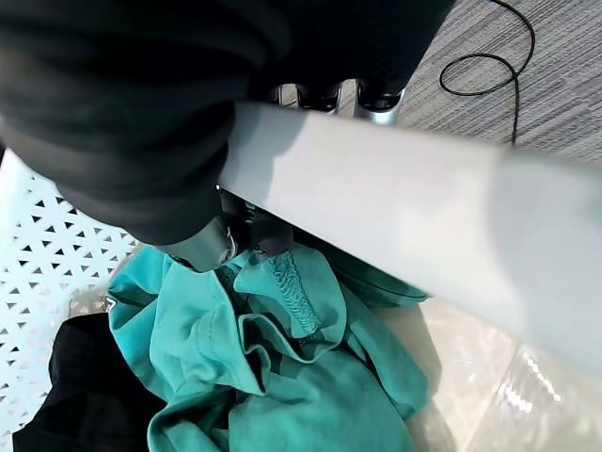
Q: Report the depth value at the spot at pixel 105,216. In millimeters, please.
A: 62 millimeters.
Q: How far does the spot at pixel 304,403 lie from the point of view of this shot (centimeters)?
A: 13.7 centimeters.
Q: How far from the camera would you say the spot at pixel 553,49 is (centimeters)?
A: 58.2 centimeters.
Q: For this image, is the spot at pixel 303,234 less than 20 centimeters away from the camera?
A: Yep.
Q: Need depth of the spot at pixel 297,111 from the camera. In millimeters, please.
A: 66 millimeters.
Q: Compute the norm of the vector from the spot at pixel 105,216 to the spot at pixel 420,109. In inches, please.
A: 32.7 inches.
